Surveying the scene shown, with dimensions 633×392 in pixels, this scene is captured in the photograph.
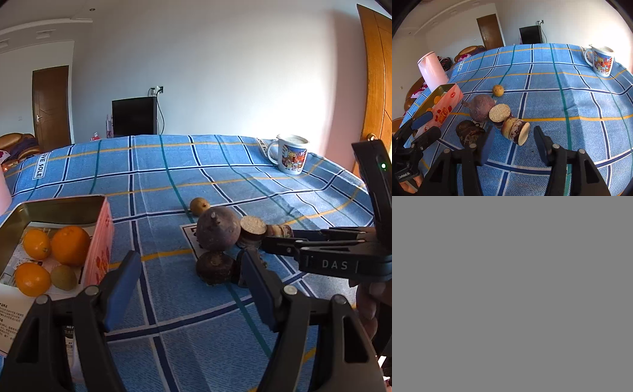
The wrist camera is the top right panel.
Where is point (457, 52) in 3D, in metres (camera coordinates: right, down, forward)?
(-2.448, -2.229, 3.056)

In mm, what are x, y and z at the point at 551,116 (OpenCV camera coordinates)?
(60, 21, 139)

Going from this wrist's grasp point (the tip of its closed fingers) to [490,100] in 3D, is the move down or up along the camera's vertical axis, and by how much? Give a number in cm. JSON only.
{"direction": "up", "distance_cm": 4.3}

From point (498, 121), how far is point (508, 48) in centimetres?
35.9

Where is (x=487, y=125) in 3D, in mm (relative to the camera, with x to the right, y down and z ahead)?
(-47, 39, 156)

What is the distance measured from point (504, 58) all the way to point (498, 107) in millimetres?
276

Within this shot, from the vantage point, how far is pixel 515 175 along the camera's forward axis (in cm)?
9.0

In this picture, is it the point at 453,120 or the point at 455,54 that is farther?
the point at 455,54

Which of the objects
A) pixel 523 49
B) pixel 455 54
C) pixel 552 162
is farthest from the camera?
pixel 455 54

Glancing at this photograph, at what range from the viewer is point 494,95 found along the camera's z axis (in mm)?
213

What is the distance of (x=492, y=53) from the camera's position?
37.6 centimetres

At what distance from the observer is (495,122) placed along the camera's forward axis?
0.125 m

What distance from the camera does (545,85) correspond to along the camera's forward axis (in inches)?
7.98

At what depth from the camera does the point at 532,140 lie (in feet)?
0.397

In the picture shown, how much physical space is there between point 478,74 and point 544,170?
0.370 m

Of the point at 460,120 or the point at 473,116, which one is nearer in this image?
the point at 473,116

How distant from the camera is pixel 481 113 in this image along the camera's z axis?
0.136 meters

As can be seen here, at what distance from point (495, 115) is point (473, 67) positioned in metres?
0.357

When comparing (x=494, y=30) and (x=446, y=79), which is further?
(x=494, y=30)

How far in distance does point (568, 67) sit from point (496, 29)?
4.448m

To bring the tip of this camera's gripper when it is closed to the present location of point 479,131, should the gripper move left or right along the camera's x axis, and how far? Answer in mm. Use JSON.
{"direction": "left", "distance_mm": 49}

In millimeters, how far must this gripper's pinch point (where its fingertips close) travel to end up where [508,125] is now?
20

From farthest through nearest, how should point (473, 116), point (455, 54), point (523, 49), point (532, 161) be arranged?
point (455, 54) > point (523, 49) > point (473, 116) > point (532, 161)

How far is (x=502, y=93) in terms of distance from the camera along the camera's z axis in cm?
20.2

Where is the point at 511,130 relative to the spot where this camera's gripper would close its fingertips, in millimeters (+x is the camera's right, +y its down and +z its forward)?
(-3, -5, -21)

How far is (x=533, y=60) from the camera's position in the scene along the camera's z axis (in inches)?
12.00

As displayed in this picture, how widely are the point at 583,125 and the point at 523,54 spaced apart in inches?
12.65
